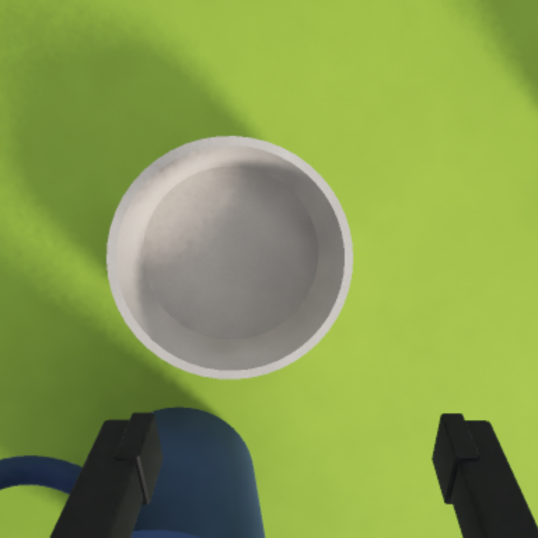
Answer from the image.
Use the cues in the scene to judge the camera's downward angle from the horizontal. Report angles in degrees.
83
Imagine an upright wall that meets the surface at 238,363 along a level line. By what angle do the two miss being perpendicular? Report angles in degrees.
88
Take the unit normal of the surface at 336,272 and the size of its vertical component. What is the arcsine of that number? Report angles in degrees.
3
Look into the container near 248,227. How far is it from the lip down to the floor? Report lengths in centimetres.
3.4
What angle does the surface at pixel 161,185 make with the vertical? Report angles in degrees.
7
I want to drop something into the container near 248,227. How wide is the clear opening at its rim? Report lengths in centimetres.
7.9
